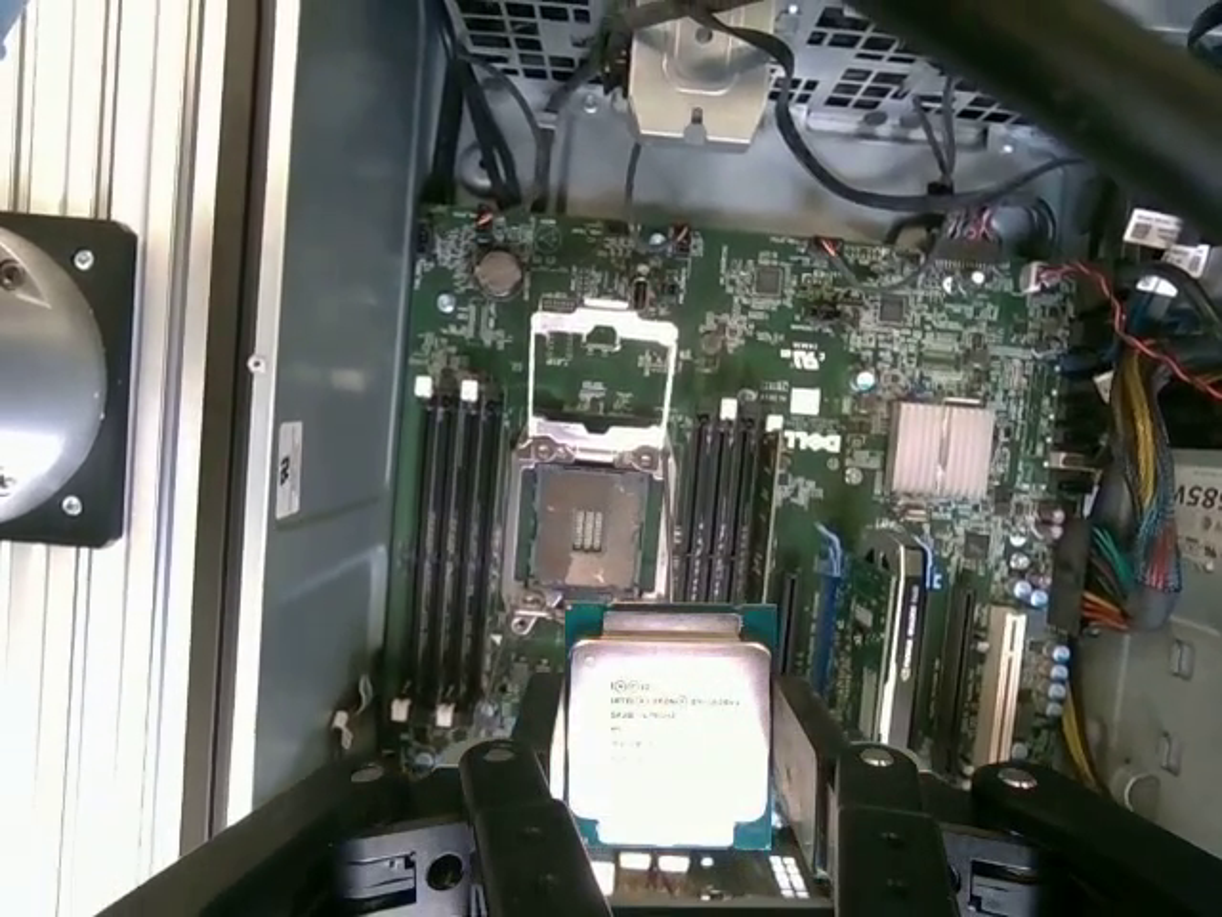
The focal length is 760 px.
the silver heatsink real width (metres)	0.048
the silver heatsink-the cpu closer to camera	cpu
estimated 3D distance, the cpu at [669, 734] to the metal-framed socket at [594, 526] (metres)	0.196
